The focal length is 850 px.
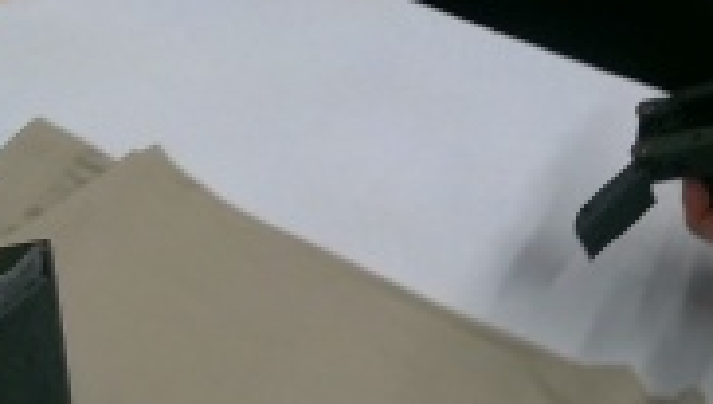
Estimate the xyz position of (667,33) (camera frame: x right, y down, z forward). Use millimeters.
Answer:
(377, -204, 1012)

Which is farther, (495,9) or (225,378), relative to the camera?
(495,9)

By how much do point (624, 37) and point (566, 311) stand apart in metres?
0.749

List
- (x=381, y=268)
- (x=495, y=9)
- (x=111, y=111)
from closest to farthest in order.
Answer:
(x=381, y=268), (x=111, y=111), (x=495, y=9)

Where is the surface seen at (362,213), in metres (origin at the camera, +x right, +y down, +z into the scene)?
(0.004, 0.006, 0.418)

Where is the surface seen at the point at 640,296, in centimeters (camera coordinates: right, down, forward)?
(13.6, 4.5, 39.8)

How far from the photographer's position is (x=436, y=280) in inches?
15.27

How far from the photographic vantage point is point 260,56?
52.5 centimetres

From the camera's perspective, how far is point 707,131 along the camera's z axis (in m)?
0.347

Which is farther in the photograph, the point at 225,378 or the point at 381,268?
the point at 381,268

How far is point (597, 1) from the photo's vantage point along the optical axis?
1.047 m

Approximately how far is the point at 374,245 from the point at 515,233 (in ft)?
0.245

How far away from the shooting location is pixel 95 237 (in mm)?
366

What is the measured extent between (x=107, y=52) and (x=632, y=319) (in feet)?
1.069

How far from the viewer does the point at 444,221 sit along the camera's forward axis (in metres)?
0.423

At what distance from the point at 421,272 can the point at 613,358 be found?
3.67 inches

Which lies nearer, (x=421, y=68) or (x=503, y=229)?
(x=503, y=229)

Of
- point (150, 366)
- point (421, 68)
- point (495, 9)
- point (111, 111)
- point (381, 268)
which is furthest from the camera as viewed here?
point (495, 9)

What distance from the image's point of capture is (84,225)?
0.370m

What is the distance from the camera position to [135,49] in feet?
1.674

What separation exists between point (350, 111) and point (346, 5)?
0.451ft

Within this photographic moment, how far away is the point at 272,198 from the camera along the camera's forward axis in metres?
0.418

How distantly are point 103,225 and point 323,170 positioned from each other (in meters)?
0.118
